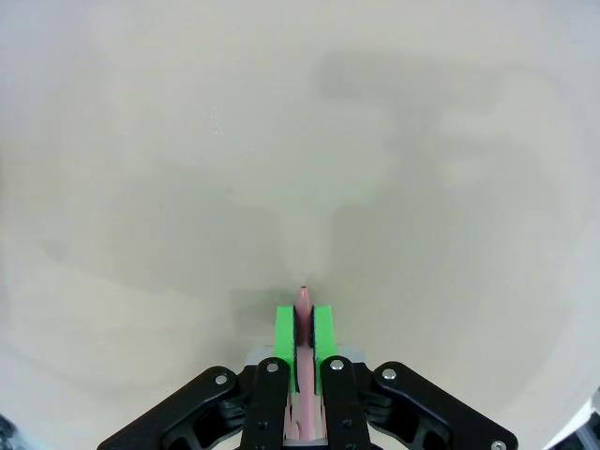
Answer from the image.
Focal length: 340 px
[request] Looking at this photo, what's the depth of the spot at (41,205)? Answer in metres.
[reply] The depth is 0.155 m.
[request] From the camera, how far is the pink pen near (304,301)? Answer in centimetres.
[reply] Roughly 16.2 cm.
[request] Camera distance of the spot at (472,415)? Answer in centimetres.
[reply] About 8.3 cm from the camera.
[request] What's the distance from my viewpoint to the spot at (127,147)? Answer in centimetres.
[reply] Estimated at 14.2 cm.
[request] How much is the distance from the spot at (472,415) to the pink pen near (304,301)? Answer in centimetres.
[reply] Just about 9.6 cm.
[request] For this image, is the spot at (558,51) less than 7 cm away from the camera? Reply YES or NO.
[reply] NO.
